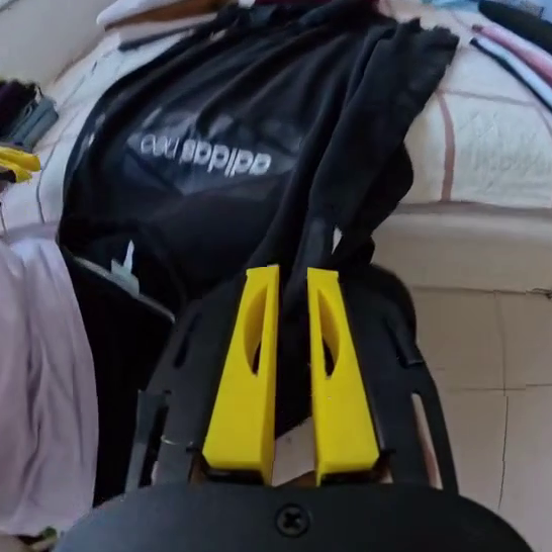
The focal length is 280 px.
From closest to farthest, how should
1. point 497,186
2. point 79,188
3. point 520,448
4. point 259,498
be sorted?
1. point 259,498
2. point 497,186
3. point 79,188
4. point 520,448

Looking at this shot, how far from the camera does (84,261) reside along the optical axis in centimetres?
32.6

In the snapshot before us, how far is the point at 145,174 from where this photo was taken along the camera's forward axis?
37.2cm

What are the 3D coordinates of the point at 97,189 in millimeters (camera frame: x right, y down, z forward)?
(-280, -141, 391)

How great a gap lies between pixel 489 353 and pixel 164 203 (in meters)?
0.86

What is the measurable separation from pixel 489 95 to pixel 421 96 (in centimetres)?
12.9

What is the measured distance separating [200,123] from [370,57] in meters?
0.26

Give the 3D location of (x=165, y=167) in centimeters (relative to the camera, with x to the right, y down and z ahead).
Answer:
(-15.3, -15.1, 36.6)

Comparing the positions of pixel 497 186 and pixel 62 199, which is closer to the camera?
pixel 497 186

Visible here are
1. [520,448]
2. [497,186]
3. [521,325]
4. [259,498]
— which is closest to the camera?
[259,498]

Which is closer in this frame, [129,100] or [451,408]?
[129,100]

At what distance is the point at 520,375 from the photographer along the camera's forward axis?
590mm

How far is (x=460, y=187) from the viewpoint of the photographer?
0.31 meters

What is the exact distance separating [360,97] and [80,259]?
407mm

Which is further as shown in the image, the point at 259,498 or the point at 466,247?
the point at 466,247

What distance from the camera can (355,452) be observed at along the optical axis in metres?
0.06

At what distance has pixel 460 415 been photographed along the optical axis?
23.42 inches

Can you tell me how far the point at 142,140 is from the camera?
15.15 inches

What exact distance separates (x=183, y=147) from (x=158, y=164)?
4.4 cm

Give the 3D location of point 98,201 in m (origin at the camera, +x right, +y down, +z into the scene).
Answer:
(-0.274, -0.120, 0.388)

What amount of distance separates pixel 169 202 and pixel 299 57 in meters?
0.30

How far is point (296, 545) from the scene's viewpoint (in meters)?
0.04

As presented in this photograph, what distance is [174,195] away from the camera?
354 millimetres
